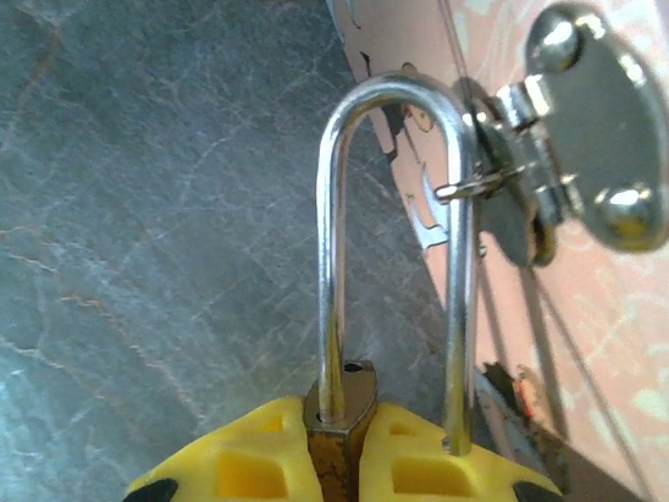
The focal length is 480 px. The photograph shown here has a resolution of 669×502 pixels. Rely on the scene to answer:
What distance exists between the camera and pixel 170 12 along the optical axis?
4.53 inches

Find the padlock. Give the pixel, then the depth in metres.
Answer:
(346, 406), 0.084 metres

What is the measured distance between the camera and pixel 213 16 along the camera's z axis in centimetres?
11.6

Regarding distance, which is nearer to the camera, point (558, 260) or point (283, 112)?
point (558, 260)

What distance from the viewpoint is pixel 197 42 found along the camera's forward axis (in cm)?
11.5

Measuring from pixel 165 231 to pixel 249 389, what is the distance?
0.135 ft

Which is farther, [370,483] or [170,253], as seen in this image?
[170,253]

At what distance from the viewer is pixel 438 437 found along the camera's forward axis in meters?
0.076

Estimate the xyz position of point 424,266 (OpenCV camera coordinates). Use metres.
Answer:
(0.022, 0.004, 0.117)

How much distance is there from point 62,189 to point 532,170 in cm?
10.0

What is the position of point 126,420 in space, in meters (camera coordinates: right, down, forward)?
(-0.046, 0.038, 0.107)

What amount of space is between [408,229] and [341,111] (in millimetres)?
53

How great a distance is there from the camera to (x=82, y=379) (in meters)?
0.107

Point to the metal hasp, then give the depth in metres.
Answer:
[590,143], 0.050 metres

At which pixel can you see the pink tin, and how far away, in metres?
(632, 327), 0.055 metres

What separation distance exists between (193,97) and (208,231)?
1.28 inches

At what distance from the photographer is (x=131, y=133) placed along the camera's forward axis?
0.112 metres

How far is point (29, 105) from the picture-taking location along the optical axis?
11.0cm

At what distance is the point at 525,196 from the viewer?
0.063 meters
